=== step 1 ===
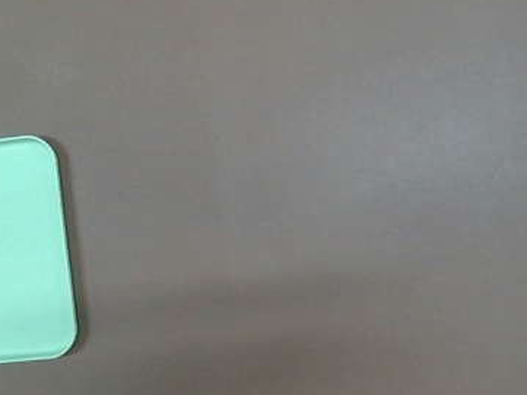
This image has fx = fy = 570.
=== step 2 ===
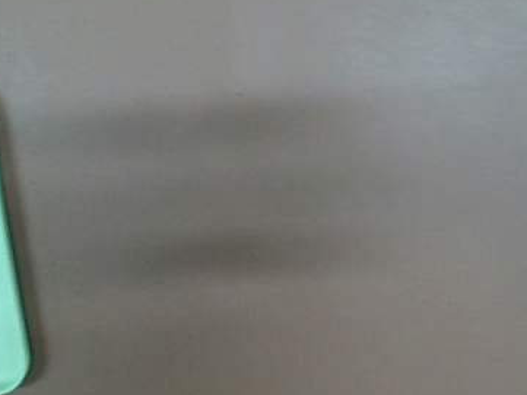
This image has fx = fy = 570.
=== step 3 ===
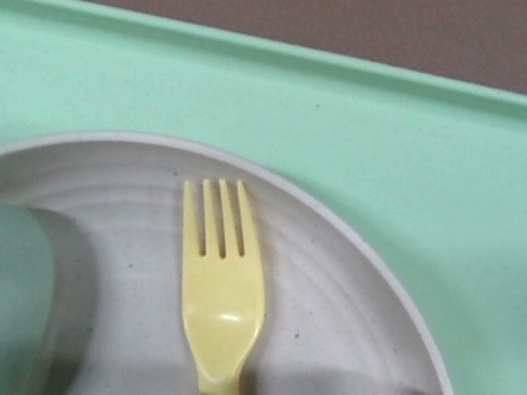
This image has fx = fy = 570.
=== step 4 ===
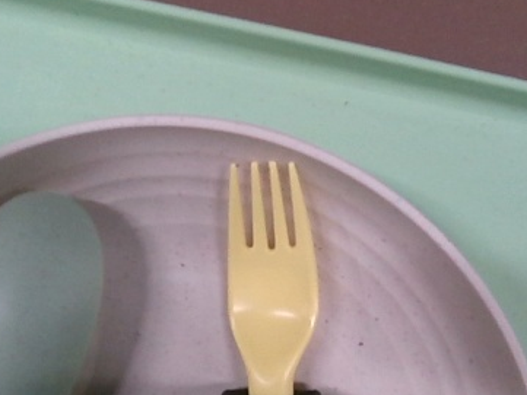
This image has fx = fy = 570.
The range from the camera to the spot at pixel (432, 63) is 167 mm.
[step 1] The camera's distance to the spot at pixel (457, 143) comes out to 618 mm.
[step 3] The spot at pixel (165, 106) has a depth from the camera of 185 mm.
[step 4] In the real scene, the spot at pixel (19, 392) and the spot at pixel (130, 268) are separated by 42 mm, point to point.
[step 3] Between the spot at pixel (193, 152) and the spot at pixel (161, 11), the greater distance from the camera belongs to the spot at pixel (161, 11).
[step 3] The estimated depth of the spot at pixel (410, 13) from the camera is 183 mm.
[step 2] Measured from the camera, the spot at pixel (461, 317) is 426 mm away.
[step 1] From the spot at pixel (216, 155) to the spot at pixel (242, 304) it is 175 mm.
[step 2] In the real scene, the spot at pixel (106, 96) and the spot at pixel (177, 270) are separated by 144 mm, point to point.
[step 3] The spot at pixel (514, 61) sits 180 mm from the camera.
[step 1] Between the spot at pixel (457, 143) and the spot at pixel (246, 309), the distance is 307 mm.
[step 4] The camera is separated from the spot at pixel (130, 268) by 167 mm.
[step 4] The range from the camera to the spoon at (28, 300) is 146 mm.
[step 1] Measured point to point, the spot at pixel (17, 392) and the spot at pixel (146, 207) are 282 mm apart.
